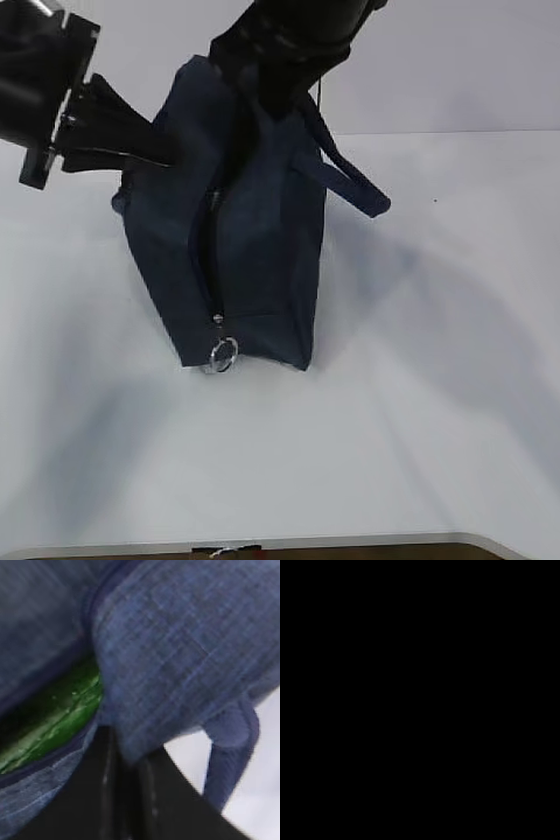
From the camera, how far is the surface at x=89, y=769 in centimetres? 9.2 cm
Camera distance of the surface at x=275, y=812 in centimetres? 37.3 cm
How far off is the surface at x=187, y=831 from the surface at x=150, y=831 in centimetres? 0.6 cm
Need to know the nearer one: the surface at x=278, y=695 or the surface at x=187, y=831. the surface at x=187, y=831
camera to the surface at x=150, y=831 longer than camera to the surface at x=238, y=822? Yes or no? no
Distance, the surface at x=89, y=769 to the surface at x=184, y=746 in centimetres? 27.6 cm
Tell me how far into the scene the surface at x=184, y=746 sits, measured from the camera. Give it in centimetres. 36.2 cm
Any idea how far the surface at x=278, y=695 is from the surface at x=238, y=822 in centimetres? 11.6 cm
